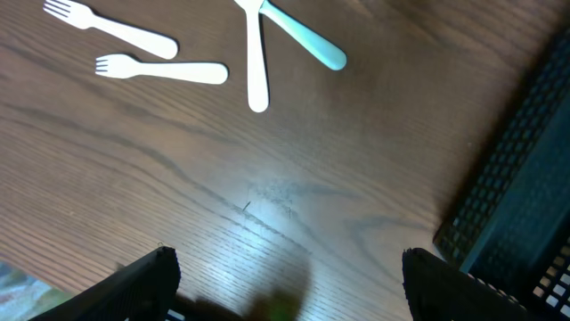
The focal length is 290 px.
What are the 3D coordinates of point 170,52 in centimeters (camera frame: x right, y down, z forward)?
(-13.3, -12.4, 32.7)

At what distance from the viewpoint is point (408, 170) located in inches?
12.34

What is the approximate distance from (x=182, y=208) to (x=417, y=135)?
27.8 cm

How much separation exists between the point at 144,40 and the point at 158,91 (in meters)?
0.060

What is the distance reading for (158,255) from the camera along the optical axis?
0.089m

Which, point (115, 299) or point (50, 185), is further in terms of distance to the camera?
point (50, 185)

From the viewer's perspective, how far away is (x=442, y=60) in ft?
0.990

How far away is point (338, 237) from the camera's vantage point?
326 millimetres

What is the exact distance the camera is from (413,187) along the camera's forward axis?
31.4 centimetres

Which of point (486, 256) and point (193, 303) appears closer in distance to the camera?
point (486, 256)

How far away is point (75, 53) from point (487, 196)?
46.8 centimetres

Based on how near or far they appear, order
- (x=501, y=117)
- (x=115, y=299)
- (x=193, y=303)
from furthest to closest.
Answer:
(x=193, y=303)
(x=501, y=117)
(x=115, y=299)

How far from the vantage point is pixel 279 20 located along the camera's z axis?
312 millimetres

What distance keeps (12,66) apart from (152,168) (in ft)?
0.704

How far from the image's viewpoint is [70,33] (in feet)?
1.111

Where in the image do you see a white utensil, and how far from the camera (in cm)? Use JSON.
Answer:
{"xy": [256, 66], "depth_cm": 31.8}

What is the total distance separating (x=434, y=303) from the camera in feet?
0.257

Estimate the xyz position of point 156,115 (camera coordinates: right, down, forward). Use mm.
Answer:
(-152, -53, 336)
